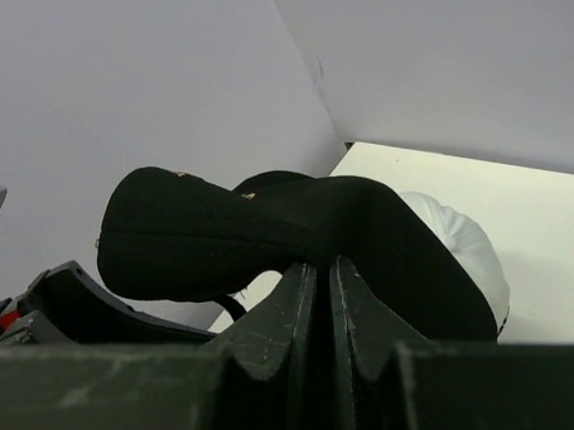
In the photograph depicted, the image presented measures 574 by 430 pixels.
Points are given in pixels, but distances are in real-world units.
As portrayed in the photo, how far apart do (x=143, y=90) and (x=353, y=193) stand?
0.587 m

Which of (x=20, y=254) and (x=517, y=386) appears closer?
(x=517, y=386)

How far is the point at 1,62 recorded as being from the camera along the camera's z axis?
1.837 feet

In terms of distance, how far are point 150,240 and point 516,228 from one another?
0.609 meters

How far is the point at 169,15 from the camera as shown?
2.227ft

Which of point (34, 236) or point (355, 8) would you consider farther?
point (355, 8)

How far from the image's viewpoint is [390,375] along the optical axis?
0.037 metres

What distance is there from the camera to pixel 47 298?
0.820ft

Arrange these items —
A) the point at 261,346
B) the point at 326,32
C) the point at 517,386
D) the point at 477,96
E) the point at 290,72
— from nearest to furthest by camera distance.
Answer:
the point at 517,386 < the point at 261,346 < the point at 477,96 < the point at 326,32 < the point at 290,72

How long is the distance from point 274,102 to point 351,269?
74.7cm

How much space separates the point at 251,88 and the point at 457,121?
33.1 cm

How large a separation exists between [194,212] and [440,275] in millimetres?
86

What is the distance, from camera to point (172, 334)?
261 mm

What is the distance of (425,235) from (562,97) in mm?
549

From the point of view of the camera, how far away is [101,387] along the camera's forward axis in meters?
0.033

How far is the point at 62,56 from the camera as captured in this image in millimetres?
600

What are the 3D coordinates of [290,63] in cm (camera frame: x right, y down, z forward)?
(0.7, -26.1, 84.8)

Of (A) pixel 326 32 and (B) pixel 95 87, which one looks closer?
(B) pixel 95 87

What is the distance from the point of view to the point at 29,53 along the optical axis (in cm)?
57.7

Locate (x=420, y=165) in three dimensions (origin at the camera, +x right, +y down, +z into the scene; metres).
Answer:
(0.227, -0.083, 0.826)

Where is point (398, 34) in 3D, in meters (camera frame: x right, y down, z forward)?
(0.158, -0.256, 0.685)

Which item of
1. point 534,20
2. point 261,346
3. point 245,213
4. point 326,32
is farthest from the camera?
point 326,32

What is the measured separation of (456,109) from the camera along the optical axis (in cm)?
73.1
